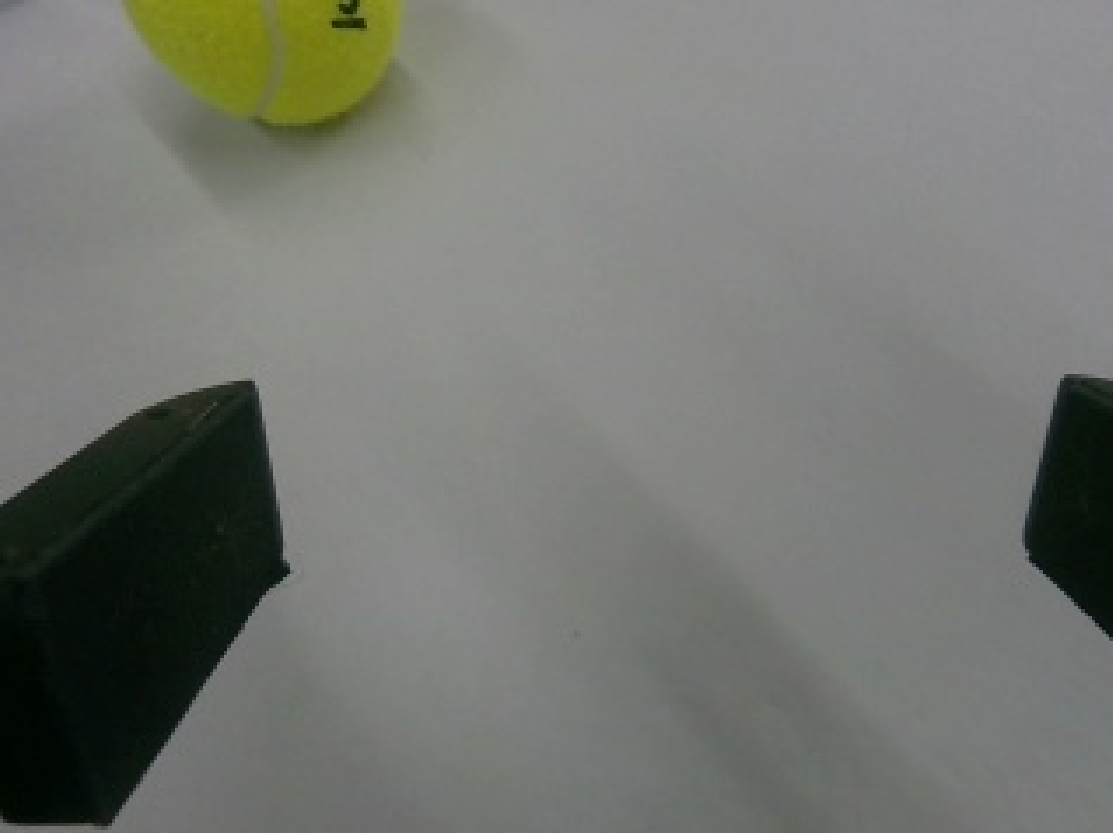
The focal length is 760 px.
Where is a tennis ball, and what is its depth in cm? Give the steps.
Position in the image: (281, 61)
Edges: (166, 63), (386, 63)
Size in pixels = 386 - 166 = 220 px
Real size: about 5.3 cm
Depth = focal length * real size / size in pixels = 760 * 5.3 / 220 = 18.3 cm
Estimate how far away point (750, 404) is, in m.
0.177
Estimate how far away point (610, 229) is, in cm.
20.1
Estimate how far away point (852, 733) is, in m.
0.145
